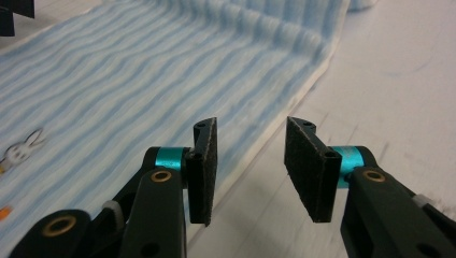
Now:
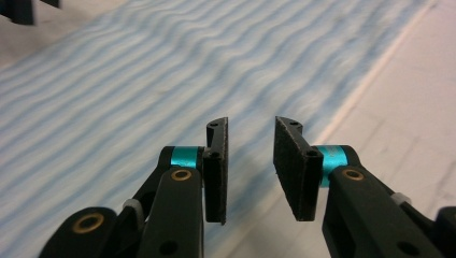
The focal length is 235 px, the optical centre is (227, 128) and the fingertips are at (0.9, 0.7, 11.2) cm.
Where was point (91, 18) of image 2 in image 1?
[62, 22]
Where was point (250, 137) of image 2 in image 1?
[235, 137]
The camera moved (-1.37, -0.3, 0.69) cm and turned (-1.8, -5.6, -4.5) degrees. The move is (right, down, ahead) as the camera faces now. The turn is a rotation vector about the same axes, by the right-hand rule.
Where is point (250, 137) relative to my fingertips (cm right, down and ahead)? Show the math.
In image 1: (235, 137)
Lens distortion: small
Without the rotation = (235, 137) rotated by (1.8, 5.6, 4.5) degrees = (258, 131)
Shift in x = 258 − 250 = 8 px, too small to triangulate
Depth ≈ 14.6 cm
Right of the camera = (x − centre x) × depth / focal length = (250 − 227) × 14.6 / 235 = 1.4 cm
Down from the camera = (y − centre y) × depth / focal length = (137 − 128) × 14.6 / 235 = 0.6 cm
Offset = (right, down, depth) − fingertips = (1.4, 0.6, 14.6) − (0.9, 0.7, 11.2) = (0.5, -0.1, 3.4) cm
Between the fingers? no
